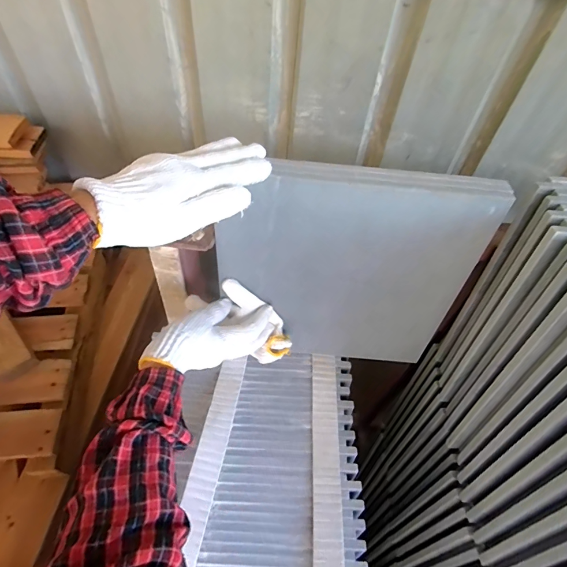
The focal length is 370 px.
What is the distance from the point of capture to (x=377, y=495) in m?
0.82

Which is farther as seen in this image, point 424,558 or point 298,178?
point 424,558

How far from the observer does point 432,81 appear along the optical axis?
27.99 inches

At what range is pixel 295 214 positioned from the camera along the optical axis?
0.40 metres

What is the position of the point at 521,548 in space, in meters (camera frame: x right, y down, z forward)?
(0.243, 0.271, 0.378)

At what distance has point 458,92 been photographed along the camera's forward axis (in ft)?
2.37

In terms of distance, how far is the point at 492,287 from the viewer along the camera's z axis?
45.1 centimetres

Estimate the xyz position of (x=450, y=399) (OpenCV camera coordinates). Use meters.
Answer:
(0.238, 0.165, 0.528)

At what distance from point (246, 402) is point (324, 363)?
0.438ft

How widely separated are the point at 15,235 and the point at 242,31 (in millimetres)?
633

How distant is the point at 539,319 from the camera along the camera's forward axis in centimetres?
35.3

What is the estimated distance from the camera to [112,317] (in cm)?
90.7

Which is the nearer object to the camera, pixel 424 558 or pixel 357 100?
pixel 424 558

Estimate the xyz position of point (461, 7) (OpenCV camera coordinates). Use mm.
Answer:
(292, -454, 609)

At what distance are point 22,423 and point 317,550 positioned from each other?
1.793 feet

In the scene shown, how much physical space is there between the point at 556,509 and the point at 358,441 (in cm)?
75.1

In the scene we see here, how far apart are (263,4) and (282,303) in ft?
1.75

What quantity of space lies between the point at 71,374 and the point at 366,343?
1.864 ft

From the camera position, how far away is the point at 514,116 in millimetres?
741

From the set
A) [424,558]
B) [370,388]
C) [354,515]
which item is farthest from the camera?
[370,388]

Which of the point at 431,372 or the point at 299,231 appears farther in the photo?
the point at 431,372

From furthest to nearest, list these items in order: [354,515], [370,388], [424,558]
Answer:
[370,388], [424,558], [354,515]

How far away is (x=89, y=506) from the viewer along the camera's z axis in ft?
0.98
